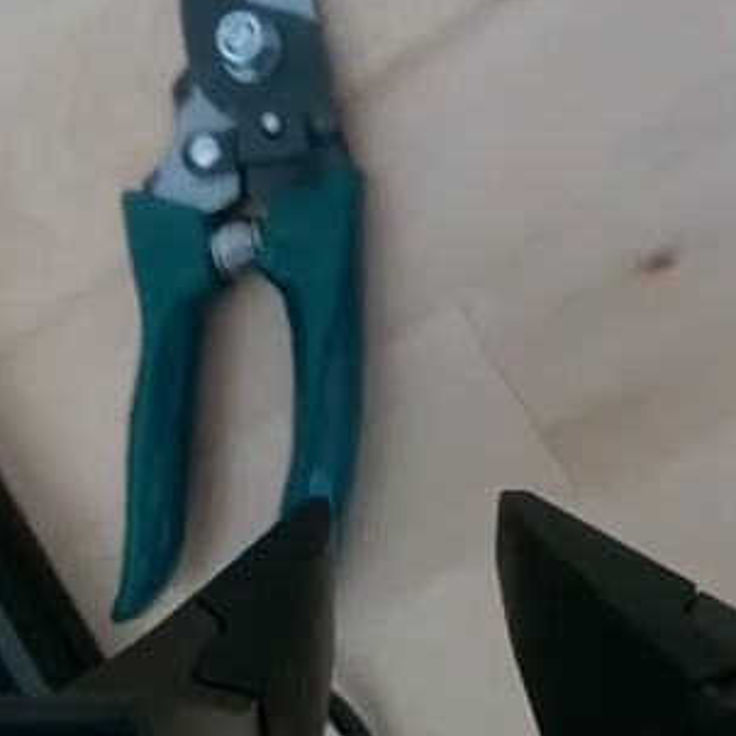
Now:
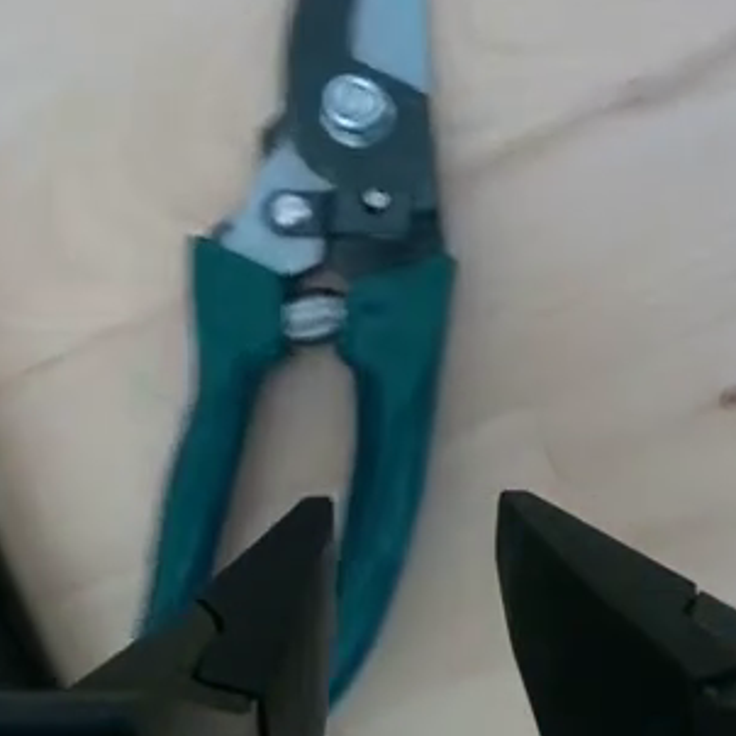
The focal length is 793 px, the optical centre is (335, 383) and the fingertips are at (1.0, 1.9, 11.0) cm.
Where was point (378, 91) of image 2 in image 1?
[261, 24]
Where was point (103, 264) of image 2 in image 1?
[63, 229]
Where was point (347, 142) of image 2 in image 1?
[243, 78]
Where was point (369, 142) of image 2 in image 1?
[261, 75]
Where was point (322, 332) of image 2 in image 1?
[247, 258]
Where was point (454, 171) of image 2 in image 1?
[354, 91]
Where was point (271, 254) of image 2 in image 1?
[197, 195]
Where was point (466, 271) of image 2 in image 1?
[376, 182]
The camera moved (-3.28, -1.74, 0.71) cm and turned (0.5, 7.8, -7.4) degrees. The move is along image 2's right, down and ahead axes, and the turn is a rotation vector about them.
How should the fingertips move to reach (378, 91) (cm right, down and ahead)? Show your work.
In image 1: (261, 24)
Lens distortion: small
With the camera's turn undone = (261, 24) rotated by (-0.5, -7.8, 7.4) degrees = (199, 12)
Disparity in x = 199 - 378 = -179 px
Pixels from centre = 199 - 335 = -136 px
Depth = (focal length × move right - pixels from centre × move ahead) / disparity = (793 × (-3.28) - (-136) × 0.71) / (-179) = (-2601.04 - (-96.56)) / (-179) = -2504.48 / (-179) = 14.0 cm
Right of the camera = (x - centre x) × depth / focal length = (378 - 335) × 14.0 / 793 = 0.8 cm
Down from the camera = (y - centre y) × depth / focal length = (91 - 383) × 14.0 / 793 = -5.2 cm
Offset = (right, down, depth) - fingertips = (0.8, -5.2, 14.0) - (1.0, 1.9, 11.0) = (-0.2, -7.1, 3.0) cm
Between the fingers? no
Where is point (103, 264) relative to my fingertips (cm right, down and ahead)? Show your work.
In image 1: (63, 229)
Lens distortion: small
With the camera's turn undone = (63, 229) rotated by (-0.5, -7.8, 7.4) degrees = (-40, 185)
Disparity in x = -40 - 103 = -143 px
Pixels from centre = -40 - 335 = -375 px
Depth = (focal length × move right - pixels from centre × move ahead) / disparity = (793 × (-3.28) - (-375) × 0.71) / (-143) = (-2601.04 - (-266.25)) / (-143) = -2334.79 / (-143) = 16.3 cm
Right of the camera = (x - centre x) × depth / focal length = (103 - 335) × 16.3 / 793 = -4.8 cm
Down from the camera = (y - centre y) × depth / focal length = (264 - 383) × 16.3 / 793 = -2.4 cm
Offset = (right, down, depth) - fingertips = (-4.8, -2.4, 16.3) - (1.0, 1.9, 11.0) = (-5.8, -4.3, 5.3) cm
Between the fingers? no
